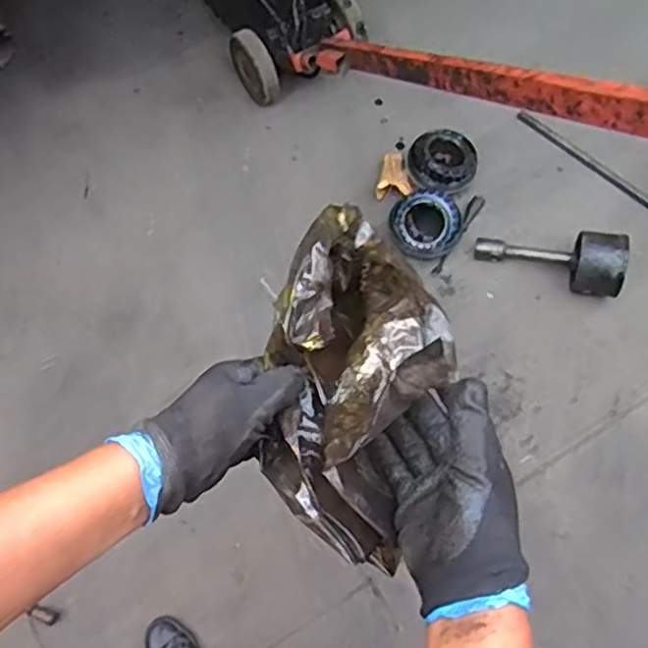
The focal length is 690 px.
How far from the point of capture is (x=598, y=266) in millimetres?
1419

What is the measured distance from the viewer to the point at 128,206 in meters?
1.634

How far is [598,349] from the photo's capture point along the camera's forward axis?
58.19 inches

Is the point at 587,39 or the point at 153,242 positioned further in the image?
the point at 587,39

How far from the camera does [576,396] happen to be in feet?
4.710

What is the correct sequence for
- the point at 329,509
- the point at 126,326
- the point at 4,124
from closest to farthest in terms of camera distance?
the point at 329,509 → the point at 126,326 → the point at 4,124

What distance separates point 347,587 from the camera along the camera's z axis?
4.279 feet

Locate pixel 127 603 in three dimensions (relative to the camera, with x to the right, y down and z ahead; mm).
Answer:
(-376, 534, 1312)

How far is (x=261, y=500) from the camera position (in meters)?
1.376

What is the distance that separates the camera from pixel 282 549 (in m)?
1.342

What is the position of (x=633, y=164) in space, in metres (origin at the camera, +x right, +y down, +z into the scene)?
(0.738, -0.380, 1.635)

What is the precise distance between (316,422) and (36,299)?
4.014ft

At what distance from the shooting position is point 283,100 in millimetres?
1700

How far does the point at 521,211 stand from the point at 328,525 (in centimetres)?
129.8

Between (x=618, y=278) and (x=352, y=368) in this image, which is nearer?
(x=352, y=368)

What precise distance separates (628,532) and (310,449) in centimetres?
110.7

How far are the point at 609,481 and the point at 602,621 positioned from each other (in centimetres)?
26.5

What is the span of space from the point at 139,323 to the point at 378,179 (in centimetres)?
64.4

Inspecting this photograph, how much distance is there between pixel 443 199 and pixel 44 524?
123.0cm

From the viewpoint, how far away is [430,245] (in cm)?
152.0

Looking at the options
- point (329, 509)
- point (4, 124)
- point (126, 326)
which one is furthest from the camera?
point (4, 124)

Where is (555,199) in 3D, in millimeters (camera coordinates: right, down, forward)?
(546, -293, 1622)

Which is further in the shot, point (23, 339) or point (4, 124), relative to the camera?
point (4, 124)
